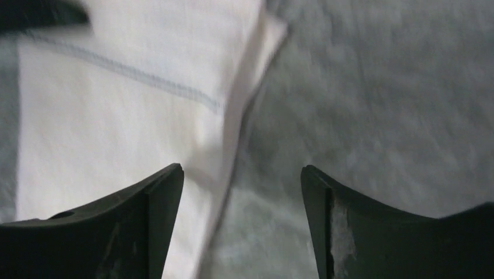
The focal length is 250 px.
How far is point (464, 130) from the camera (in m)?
0.13
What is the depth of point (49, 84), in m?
0.17
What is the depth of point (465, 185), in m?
0.13
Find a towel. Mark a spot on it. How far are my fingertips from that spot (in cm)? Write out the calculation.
Where the fingertips would meet: pixel (241, 170), depth ≈ 14.9 cm
Towel: pixel (138, 84), depth ≈ 16.2 cm
Ahead = object depth - fingertip depth = 16.2 - 14.9 = 1.3 cm
Right of the fingertips ≈ -6.7 cm
Down from the fingertips ≈ -5.3 cm
Total distance = √(ahead² + right² + down²) = √(1.3² + (-6.7)² + (-5.3)²) = 8.6 cm
